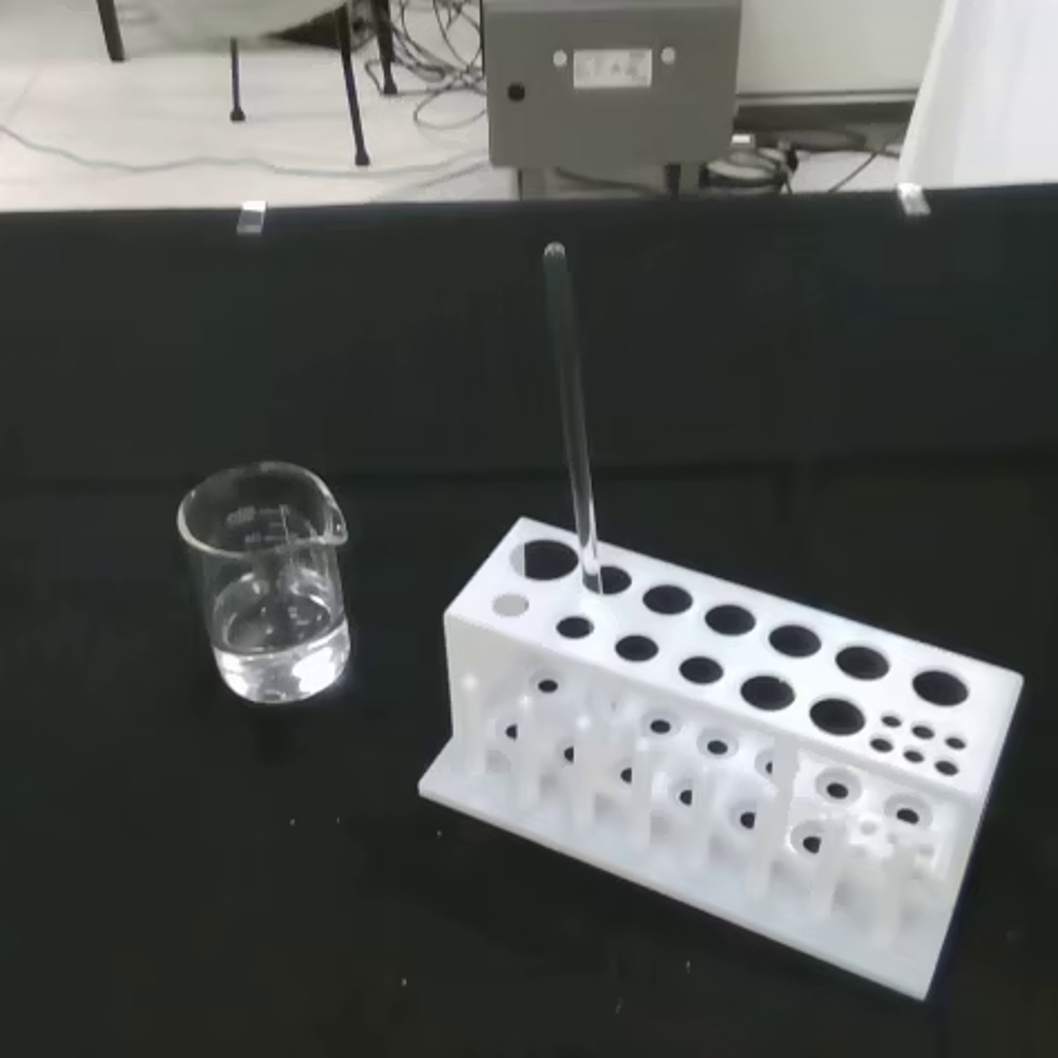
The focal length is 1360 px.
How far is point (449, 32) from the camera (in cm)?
321.5
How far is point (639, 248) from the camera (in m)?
0.990
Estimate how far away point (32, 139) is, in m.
2.794
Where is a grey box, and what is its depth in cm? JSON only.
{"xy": [610, 70], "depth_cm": 238.2}
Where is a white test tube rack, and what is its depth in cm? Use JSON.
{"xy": [724, 739], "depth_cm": 54.7}
